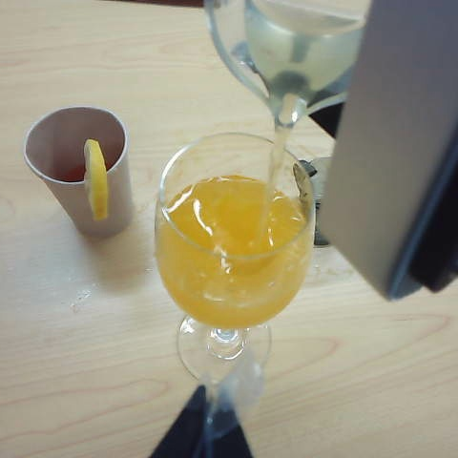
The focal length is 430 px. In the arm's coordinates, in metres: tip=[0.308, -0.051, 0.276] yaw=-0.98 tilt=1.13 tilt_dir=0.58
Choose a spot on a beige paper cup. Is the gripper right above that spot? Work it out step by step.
Beige paper cup: pixel (56, 138)
Spot straight below the gripper: below the image
Gap right in the image ≈ -0.144 m
Gap up in the image ≈ 0.232 m
Image right, in the arm's axes = (cos(yaw), sin(yaw)) = (cos(-0.98), sin(-0.98)) = (0.557, -0.830)
Image up, in the arm's axes = (-sin(yaw), cos(yaw)) = (0.830, 0.557)
Move = gap right · image right + gap up · image up = -0.144 · (0.557, -0.830) + 0.232 · (0.830, 0.557) = (0.112, 0.249) m
New position = tip + move = (0.308, -0.051) + (0.112, 0.249) = (0.420, 0.198) m
Length of the move = √(0.112² + 0.249²) = 0.273 m
Lined up (within 0.02 m)? 0.273 ≥ 0.02, so no
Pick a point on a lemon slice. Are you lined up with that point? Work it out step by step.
Lemon slice: pixel (96, 183)
Spot straight below the gripper: below the image
Gap right in the image ≈ -0.087 m
Gap up in the image ≈ 0.156 m
Image right, in the arm's axes = (cos(yaw), sin(yaw)) = (cos(-0.98), sin(-0.98)) = (0.557, -0.830)
Image up, in the arm's axes = (-sin(yaw), cos(yaw)) = (0.830, 0.557)
Move = gap right · image right + gap up · image up = -0.087 · (0.557, -0.830) + 0.156 · (0.830, 0.557) = (0.081, 0.159) m
New position = tip + move = (0.308, -0.051) + (0.081, 0.159) = (0.389, 0.108) m
Length of the move = √(0.081² + 0.159²) = 0.178 m
Lined up (within 0.02 m)? 0.178 ≥ 0.02, so no
